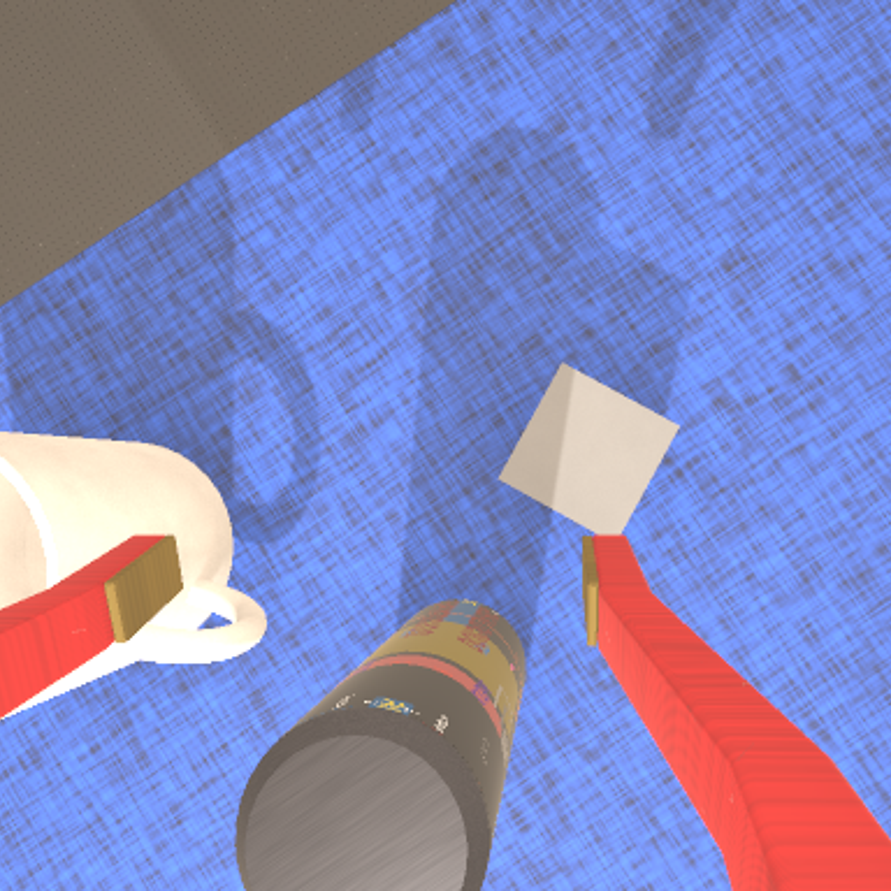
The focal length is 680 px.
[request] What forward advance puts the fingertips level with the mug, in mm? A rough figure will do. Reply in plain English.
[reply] Estimated 36 mm.
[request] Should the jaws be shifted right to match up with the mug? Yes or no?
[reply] no
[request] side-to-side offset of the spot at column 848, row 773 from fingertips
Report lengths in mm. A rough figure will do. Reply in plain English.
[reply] 154 mm to the right.
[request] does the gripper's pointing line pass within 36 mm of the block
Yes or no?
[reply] no
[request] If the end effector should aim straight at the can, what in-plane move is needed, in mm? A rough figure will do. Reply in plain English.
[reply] Just 7 mm to the right and 31 mm down.
